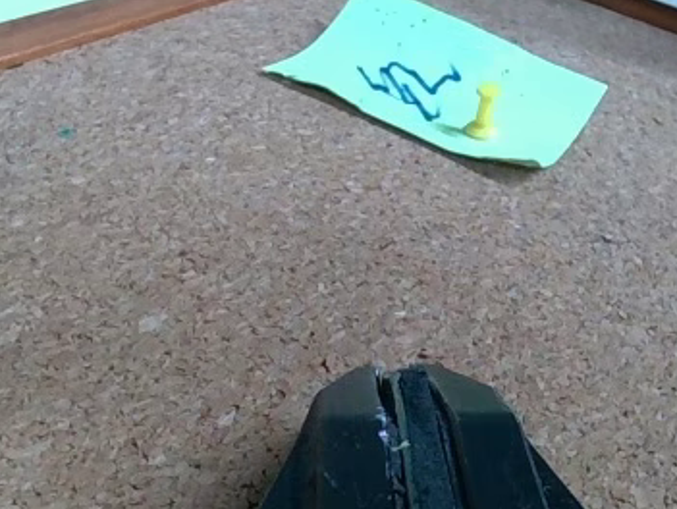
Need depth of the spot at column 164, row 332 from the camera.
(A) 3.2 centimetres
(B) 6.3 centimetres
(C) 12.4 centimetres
(C) 12.4 centimetres
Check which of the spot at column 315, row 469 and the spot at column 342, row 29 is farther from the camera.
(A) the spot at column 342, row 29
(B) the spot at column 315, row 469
(A) the spot at column 342, row 29
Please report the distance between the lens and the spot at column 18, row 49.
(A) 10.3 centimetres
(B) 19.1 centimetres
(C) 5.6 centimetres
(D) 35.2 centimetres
(B) 19.1 centimetres
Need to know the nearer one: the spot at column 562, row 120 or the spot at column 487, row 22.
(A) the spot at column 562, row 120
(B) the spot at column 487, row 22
(A) the spot at column 562, row 120
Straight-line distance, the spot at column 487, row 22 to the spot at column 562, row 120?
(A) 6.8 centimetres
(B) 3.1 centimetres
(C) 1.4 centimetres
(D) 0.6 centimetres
(A) 6.8 centimetres
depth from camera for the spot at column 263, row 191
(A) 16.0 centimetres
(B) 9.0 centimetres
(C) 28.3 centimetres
(A) 16.0 centimetres
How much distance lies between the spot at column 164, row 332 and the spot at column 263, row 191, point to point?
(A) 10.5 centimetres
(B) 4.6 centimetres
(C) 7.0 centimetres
(B) 4.6 centimetres
